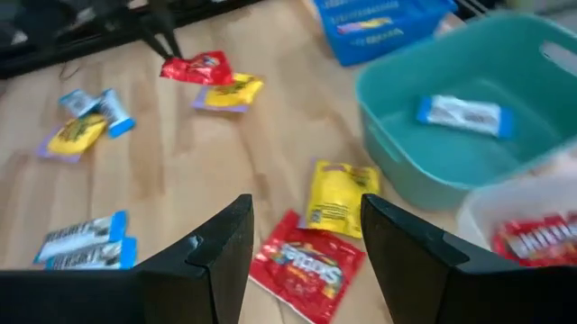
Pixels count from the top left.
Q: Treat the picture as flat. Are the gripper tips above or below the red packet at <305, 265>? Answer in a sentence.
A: In the picture, the gripper tips are above the red packet at <305, 265>.
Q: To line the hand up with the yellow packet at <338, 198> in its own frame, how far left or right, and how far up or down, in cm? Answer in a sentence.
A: It's 3.7 cm to the right and 7.3 cm down in the gripper's frame.
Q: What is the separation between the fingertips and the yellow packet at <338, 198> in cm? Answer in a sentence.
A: I'd put it at 16.8 cm.
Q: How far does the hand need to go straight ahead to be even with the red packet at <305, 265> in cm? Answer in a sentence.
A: It's 11.1 cm.
